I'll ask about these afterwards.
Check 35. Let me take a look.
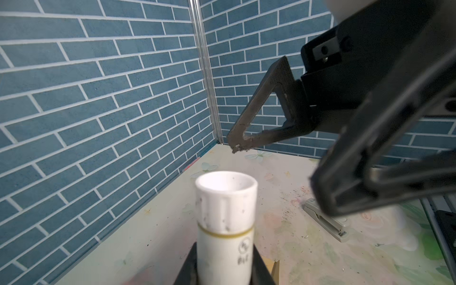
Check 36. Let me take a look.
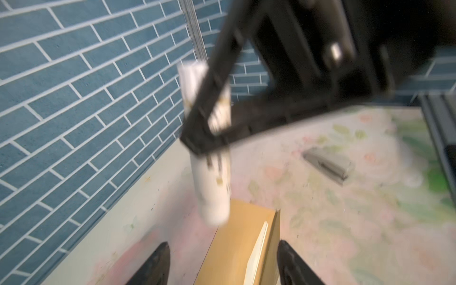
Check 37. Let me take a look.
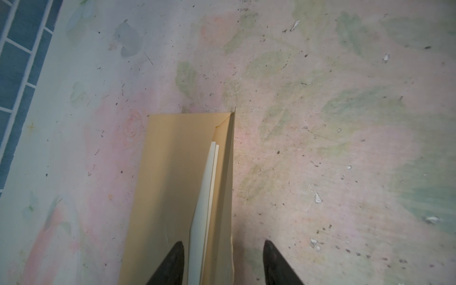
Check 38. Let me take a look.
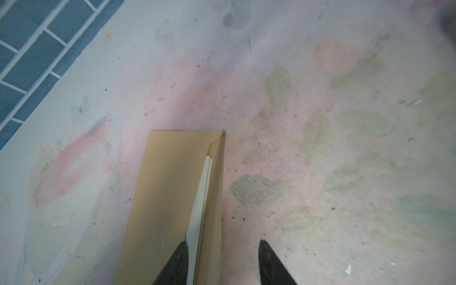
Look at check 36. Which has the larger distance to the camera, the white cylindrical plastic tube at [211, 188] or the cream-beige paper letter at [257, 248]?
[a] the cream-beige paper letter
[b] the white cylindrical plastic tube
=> [a] the cream-beige paper letter
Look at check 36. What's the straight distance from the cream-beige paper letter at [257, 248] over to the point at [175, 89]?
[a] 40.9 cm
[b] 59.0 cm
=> [b] 59.0 cm
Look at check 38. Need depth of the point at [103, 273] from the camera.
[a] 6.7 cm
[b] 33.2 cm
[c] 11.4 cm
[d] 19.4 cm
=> [d] 19.4 cm
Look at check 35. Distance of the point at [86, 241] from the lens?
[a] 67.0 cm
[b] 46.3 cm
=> [b] 46.3 cm
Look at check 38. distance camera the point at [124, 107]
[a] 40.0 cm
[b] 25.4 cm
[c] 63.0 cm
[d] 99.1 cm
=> [b] 25.4 cm
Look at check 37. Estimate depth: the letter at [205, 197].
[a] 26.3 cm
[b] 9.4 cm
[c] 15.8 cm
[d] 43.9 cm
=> [c] 15.8 cm
